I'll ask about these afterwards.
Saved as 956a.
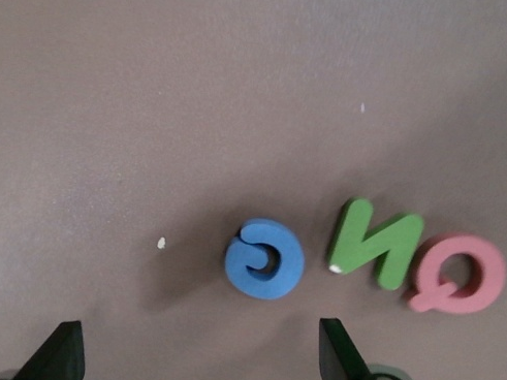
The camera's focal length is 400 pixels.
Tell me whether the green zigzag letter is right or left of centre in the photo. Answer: Right.
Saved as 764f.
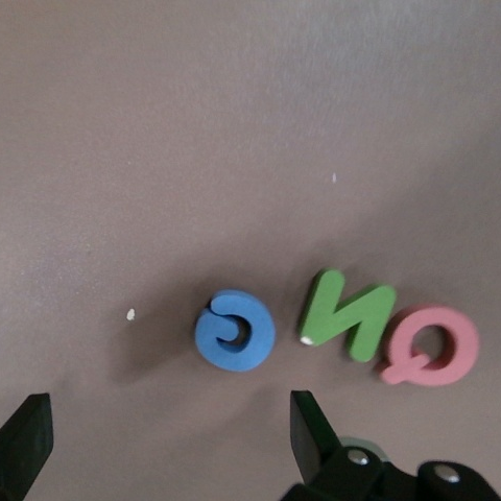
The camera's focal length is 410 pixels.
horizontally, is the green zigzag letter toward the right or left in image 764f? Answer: Right.
